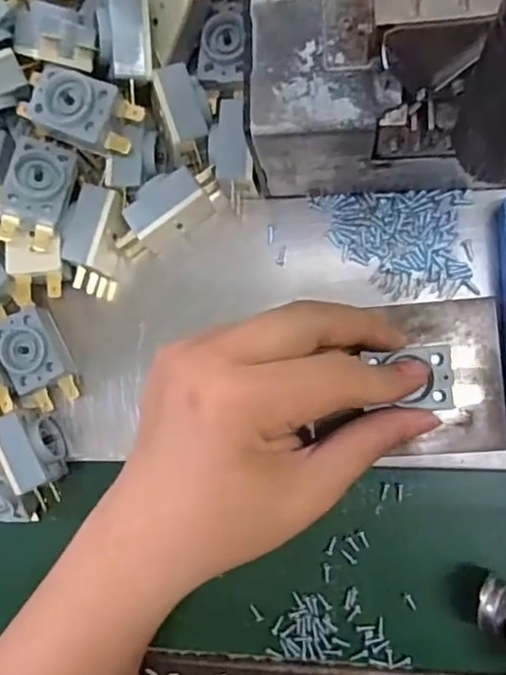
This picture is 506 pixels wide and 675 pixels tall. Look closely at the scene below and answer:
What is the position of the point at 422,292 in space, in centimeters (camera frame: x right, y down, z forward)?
(7.9, -2.0, 28.5)

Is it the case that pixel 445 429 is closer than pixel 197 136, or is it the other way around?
pixel 445 429

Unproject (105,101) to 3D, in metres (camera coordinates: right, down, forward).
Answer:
(-0.064, -0.101, 0.270)

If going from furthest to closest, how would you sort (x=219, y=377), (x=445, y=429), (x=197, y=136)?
(x=197, y=136), (x=445, y=429), (x=219, y=377)

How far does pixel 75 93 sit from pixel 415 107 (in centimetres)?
14.4

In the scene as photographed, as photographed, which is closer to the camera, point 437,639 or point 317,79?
point 317,79

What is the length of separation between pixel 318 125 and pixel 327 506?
14.1 cm

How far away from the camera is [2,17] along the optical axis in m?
0.283

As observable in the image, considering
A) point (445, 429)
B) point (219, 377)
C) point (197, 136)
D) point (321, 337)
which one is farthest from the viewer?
point (197, 136)

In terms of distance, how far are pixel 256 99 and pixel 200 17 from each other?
0.309 feet

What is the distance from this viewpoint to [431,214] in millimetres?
287

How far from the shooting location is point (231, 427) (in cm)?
20.1

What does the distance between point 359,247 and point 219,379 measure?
118mm

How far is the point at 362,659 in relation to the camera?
297 millimetres

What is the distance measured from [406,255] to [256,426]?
0.129 metres

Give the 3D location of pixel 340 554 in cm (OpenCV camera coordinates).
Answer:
(4.4, 11.0, 30.2)

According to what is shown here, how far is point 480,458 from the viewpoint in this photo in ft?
0.916

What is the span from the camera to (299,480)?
0.226m

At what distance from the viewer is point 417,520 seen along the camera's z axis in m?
0.299

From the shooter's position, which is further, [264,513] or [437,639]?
[437,639]

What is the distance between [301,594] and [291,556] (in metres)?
0.020

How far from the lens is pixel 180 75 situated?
0.927 feet

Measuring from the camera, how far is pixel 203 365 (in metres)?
0.212
